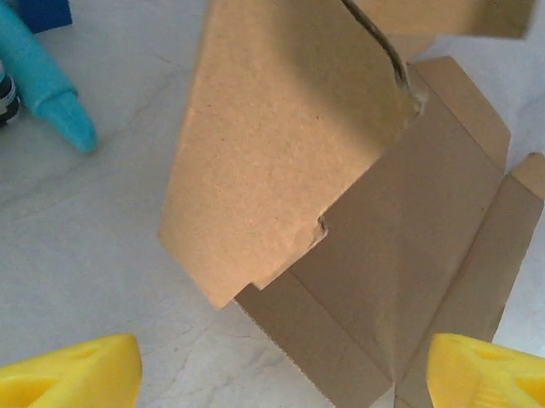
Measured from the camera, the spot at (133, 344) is 9.0 centimeters away.
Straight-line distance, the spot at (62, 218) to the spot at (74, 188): 2.2 centimeters.
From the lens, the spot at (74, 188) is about 26.3 centimeters away.
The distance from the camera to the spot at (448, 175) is 37.2 centimeters.
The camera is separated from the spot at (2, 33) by 24.6 centimeters.
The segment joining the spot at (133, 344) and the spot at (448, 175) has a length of 35.2 centimeters.
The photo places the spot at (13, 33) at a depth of 24.9 centimeters.
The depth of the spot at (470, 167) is 38.7 centimeters.
